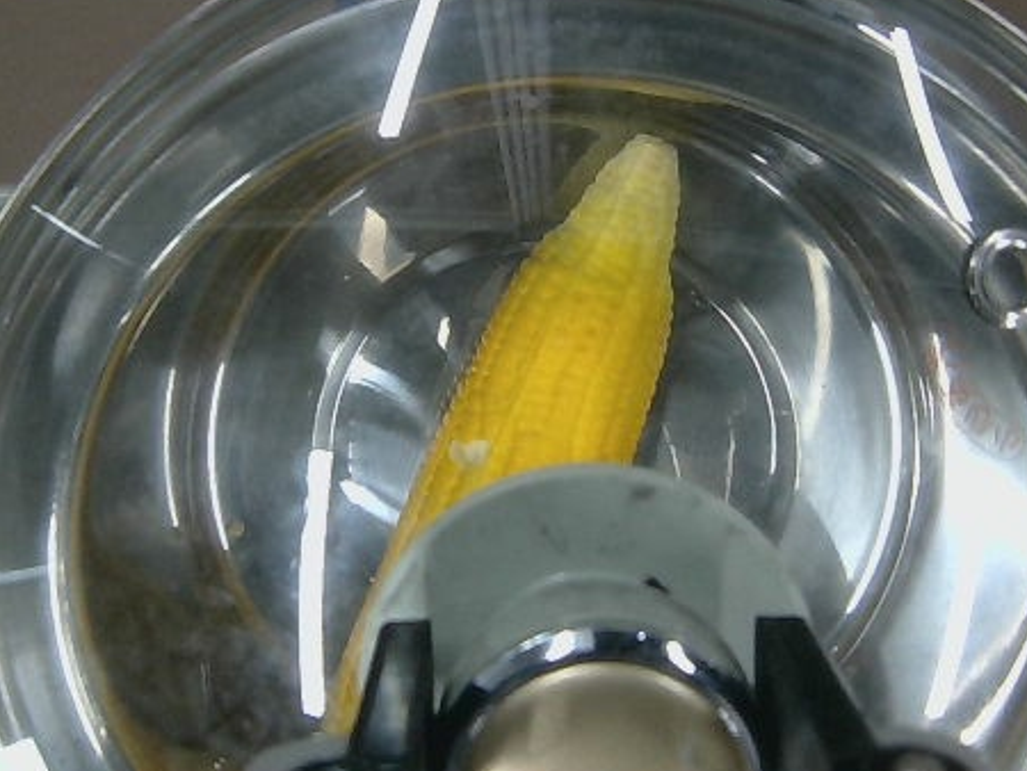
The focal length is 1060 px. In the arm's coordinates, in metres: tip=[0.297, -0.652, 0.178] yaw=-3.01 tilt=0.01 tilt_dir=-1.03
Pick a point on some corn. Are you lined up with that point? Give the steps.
Corn: pixel (558, 386)
Where the gripper would land: (591, 676)
Error right in the picture ≈ -0.002 m
Error up in the picture ≈ 0.029 m
Picture right, in the arm's axes = (cos(yaw), sin(yaw)) = (cos(-3.01), sin(-3.01)) = (-0.991, -0.131)
Picture up, in the arm's axes = (-sin(yaw), cos(yaw)) = (0.131, -0.991)
Move = error right · picture right + error up · picture up = -0.002 · (-0.991, -0.131) + 0.029 · (0.131, -0.991) = (0.006, -0.028) m
Goal = tip + move = (0.297, -0.652) + (0.006, -0.028) = (0.303, -0.680) m
Distance to move = √(0.006² + (-0.028)²) = 0.029 m
Lined up (within 0.02 m)? 0.029 ≥ 0.02, so no
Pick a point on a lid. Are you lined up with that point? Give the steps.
Lid: pixel (882, 402)
Where the gripper would land: (591, 676)
Error right in the picture ≈ 0.084 m
Error up in the picture ≈ 0.016 m
Picture right, in the arm's axes = (cos(yaw), sin(yaw)) = (cos(-3.01), sin(-3.01)) = (-0.991, -0.131)
Picture up, in the arm's axes = (-sin(yaw), cos(yaw)) = (0.131, -0.991)
Move = error right · picture right + error up · picture up = 0.084 · (-0.991, -0.131) + 0.016 · (0.131, -0.991) = (-0.081, -0.027) m
Goal = tip + move = (0.297, -0.652) + (-0.081, -0.027) = (0.216, -0.679) m
Distance to move = √((-0.081)² + (-0.027)²) = 0.085 m
Lined up (within 0.02 m)? 0.085 ≥ 0.02, so no
